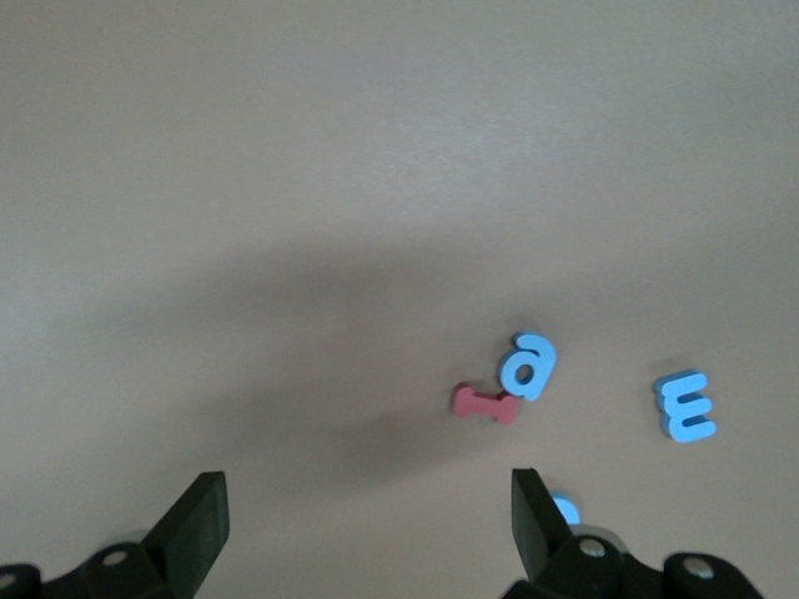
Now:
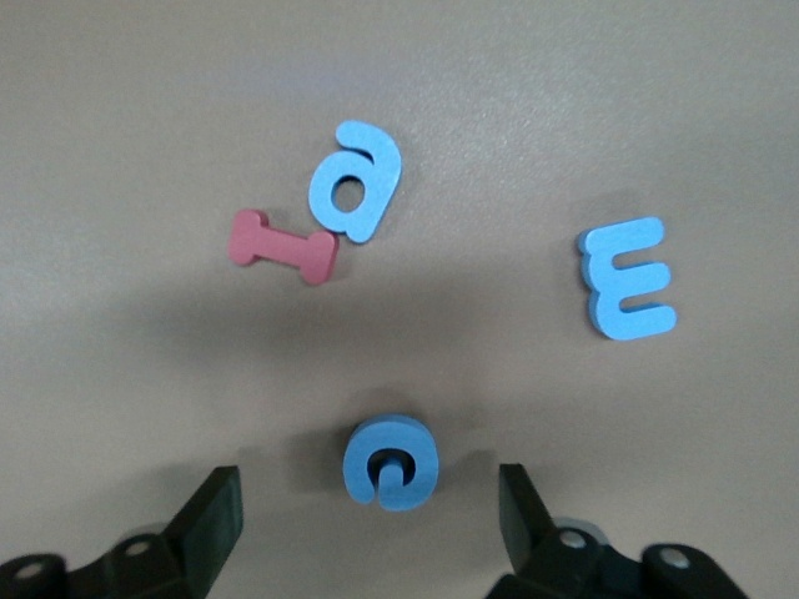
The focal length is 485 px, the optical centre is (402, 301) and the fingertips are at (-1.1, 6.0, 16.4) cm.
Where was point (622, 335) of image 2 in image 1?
[683, 438]
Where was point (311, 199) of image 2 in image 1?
[502, 378]
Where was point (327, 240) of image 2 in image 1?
[512, 401]
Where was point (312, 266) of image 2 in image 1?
[504, 416]
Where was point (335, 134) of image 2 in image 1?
[515, 341]
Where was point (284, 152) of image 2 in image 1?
[479, 349]
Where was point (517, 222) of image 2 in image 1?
[620, 378]
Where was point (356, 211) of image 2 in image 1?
[529, 384]
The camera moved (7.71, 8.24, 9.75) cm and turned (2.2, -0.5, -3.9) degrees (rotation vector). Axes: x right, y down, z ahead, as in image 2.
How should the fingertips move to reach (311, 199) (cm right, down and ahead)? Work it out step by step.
Match in image 1: (502, 378)
Lens distortion: small
With the camera's turn undone = (502, 378) rotated by (-2.2, 0.5, 3.9) degrees = (501, 404)
Shift in y = 404 - 199 = 205 px
Pixels from centre = 404 - 301 = 103 px
Depth = (focal length * move down - pixels from centre * move ahead) / shift = (485 * 8.24 - 103 * 9.75) / 205 = (3996.4 - 1004.25) / 205 = 2992.15 / 205 = 14.6 cm
Right of the camera = (x - centre x) * depth / focal length = (311 - 402) * 14.6 / 485 = -2.7 cm
Down from the camera = (y - centre y) * depth / focal length = (199 - 301) * 14.6 / 485 = -3.1 cm
From the fingertips = (right, down, depth) - fingertips = (-2.7, -3.1, 14.6) - (-1.1, 6.0, 16.4) = (-1.6, -9.1, -1.8) cm
Would closing now pinch that exact spot? no
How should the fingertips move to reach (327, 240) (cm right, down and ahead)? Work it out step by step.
Match in image 1: (512, 401)
Lens distortion: small
With the camera's turn undone = (512, 401) rotated by (-2.2, 0.5, 3.9) degrees = (510, 428)
Shift in y = 428 - 240 = 188 px
Pixels from centre = 428 - 301 = 127 px
Depth = (focal length * move down - pixels from centre * move ahead) / shift = (485 * 8.24 - 127 * 9.75) / 188 = (3996.4 - 1238.25) / 188 = 2758.15 / 188 = 14.7 cm
Right of the camera = (x - centre x) * depth / focal length = (327 - 402) * 14.7 / 485 = -2.3 cm
Down from the camera = (y - centre y) * depth / focal length = (240 - 301) * 14.7 / 485 = -1.8 cm
From the fingertips = (right, down, depth) - fingertips = (-2.3, -1.8, 14.7) - (-1.1, 6.0, 16.4) = (-1.2, -7.8, -1.7) cm
Would closing now pinch that exact spot? no
